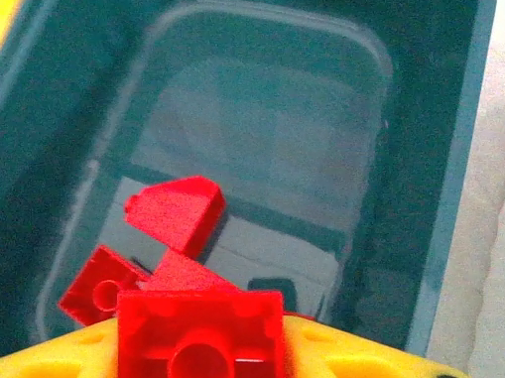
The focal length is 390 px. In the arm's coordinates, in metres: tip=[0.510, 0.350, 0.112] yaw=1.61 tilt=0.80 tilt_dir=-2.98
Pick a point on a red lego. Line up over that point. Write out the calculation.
Red lego: pixel (202, 359)
Spot straight below the gripper: (203, 337)
Offset right in the image ≈ 0.002 m
Offset up in the image ≈ -0.003 m
Image right, in the arm's axes = (cos(yaw), sin(yaw)) = (cos(1.61), sin(1.61)) = (-0.039, 0.999)
Image up, in the arm's axes = (-sin(yaw), cos(yaw)) = (-0.999, -0.039)
Move = offset right · image right + offset up · image up = 0.002 · (-0.039, 0.999) + (-0.003) · (-0.999, -0.039) = (0.003, 0.002) m
Target = tip + move = (0.510, 0.350) + (0.003, 0.002) = (0.513, 0.352) m
Length of the move = √(0.003² + 0.002²) = 0.004 m
Lined up before moving (within 0.02 m)? 0.004 < 0.02, so yes
